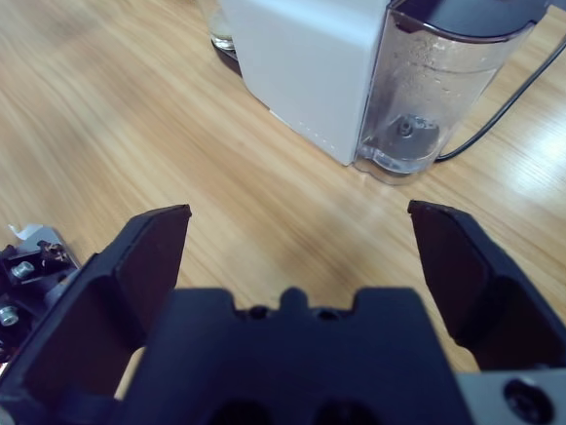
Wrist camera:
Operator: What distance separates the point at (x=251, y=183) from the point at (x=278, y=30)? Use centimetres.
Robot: About 14.6cm.
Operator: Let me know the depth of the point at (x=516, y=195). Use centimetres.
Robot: 28.9cm.
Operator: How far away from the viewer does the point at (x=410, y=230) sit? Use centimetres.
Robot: Around 28.5cm.
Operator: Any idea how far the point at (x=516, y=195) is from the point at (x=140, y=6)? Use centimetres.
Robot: About 59.9cm.
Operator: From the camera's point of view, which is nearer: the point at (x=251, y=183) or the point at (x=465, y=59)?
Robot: The point at (x=465, y=59), it seems.
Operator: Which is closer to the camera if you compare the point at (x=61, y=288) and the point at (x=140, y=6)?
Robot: The point at (x=61, y=288) sits closer.
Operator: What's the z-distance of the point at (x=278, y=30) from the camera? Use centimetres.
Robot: About 24.6cm from the camera.
